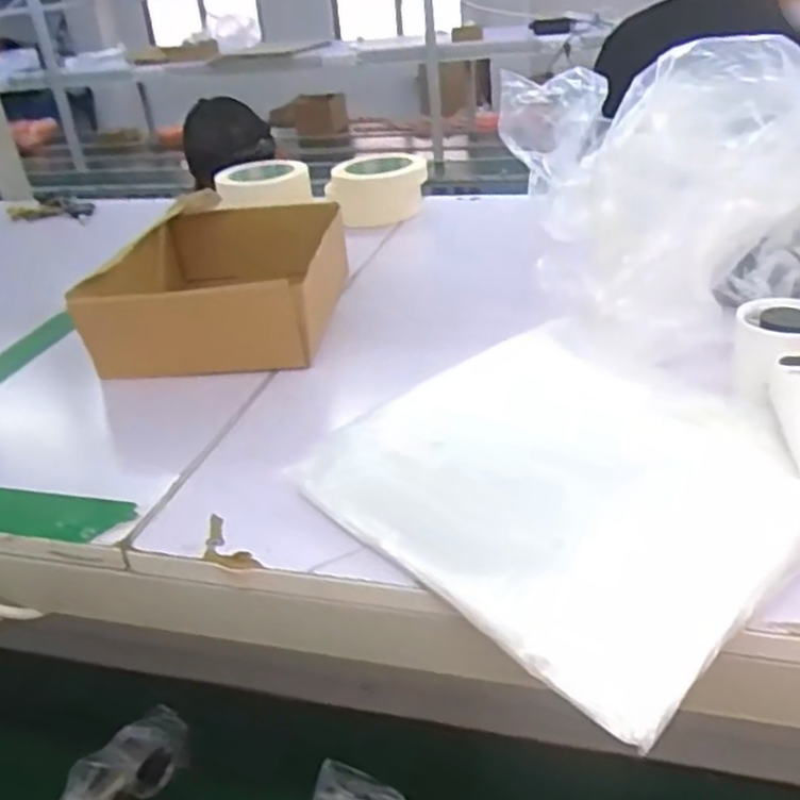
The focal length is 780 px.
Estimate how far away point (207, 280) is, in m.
0.64
